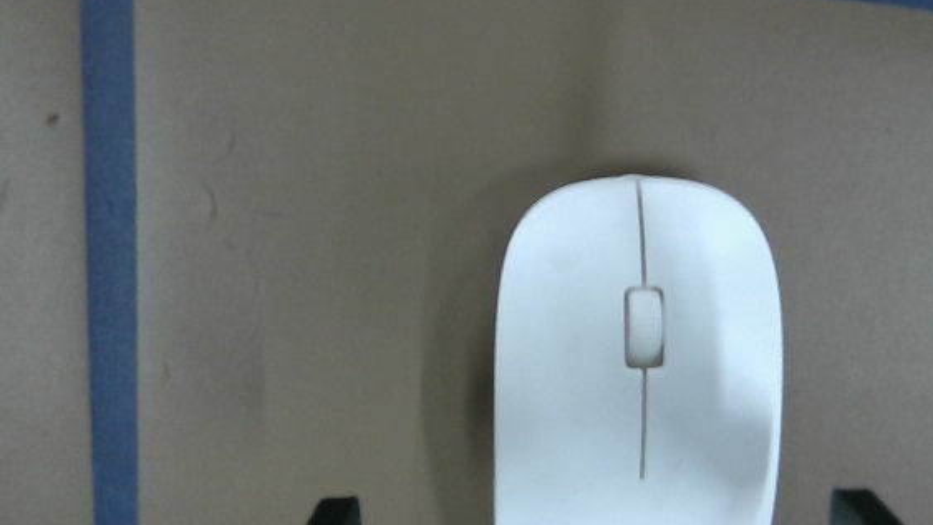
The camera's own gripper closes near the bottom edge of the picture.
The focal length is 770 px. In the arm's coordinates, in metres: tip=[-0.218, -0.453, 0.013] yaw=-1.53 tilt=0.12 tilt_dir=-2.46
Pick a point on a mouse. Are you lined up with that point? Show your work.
Mouse: at (638, 370)
Spot straight below the gripper: (591, 512)
Offset right in the picture ≈ 0.009 m
Offset up in the picture ≈ 0.033 m
Picture right, in the arm's axes = (cos(yaw), sin(yaw)) = (cos(-1.53), sin(-1.53)) = (0.041, -0.999)
Picture up, in the arm's axes = (-sin(yaw), cos(yaw)) = (0.999, 0.041)
Move = offset right * picture right + offset up * picture up = 0.009 * (0.041, -0.999) + 0.033 * (0.999, 0.041) = (0.033, -0.008) m
Goal = tip + move = (-0.218, -0.453) + (0.033, -0.008) = (-0.185, -0.461) m
Distance to move = sqrt(0.033^2 + (-0.008)^2) = 0.034 m
Lined up (within 0.02 m)? 0.034 >= 0.02, so no
